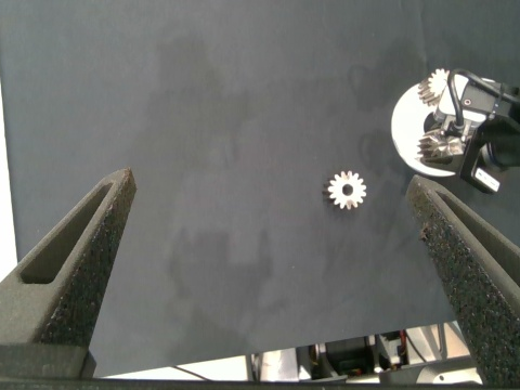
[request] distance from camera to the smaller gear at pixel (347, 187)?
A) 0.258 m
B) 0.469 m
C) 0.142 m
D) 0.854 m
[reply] B)
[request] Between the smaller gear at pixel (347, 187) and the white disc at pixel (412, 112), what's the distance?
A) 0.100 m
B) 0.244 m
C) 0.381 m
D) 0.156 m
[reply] D)
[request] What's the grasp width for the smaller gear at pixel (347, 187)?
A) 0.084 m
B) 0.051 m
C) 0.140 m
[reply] B)
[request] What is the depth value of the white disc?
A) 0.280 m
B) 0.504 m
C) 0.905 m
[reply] B)
